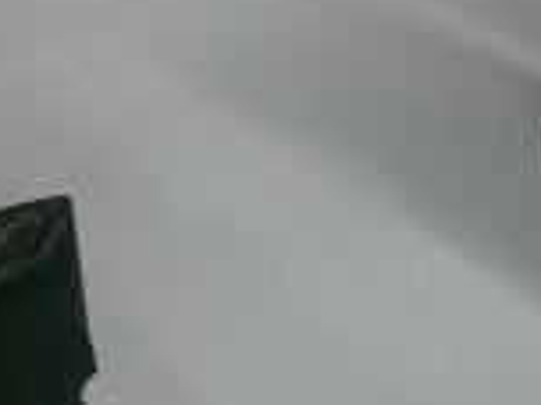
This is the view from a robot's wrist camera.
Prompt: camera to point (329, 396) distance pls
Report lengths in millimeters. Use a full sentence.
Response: The camera sees point (329, 396) at a depth of 235 millimetres.

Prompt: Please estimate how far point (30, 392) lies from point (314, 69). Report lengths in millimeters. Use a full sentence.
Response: distance from point (30, 392) to point (314, 69) is roughly 273 millimetres

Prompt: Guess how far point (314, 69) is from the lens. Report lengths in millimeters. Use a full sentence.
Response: From the viewpoint of this photo, point (314, 69) is 337 millimetres away.

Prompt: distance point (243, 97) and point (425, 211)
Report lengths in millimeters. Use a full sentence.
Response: Measured in 3D, the distance from point (243, 97) to point (425, 211) is 101 millimetres.

